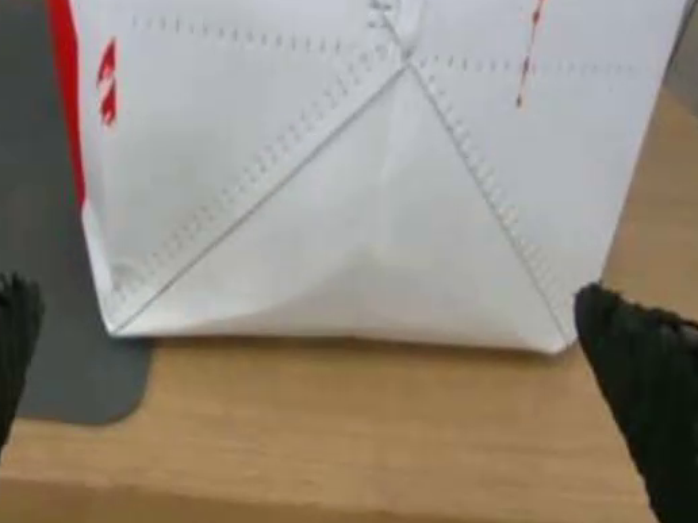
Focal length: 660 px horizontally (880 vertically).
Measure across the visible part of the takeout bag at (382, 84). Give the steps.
Actual span ≈ 22.6 cm
Opposite edges: (60, 84), (659, 84)
Apparent span = 659 − 60 = 599 px
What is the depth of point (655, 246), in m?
0.36
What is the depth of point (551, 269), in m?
0.26
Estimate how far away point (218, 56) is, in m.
0.23
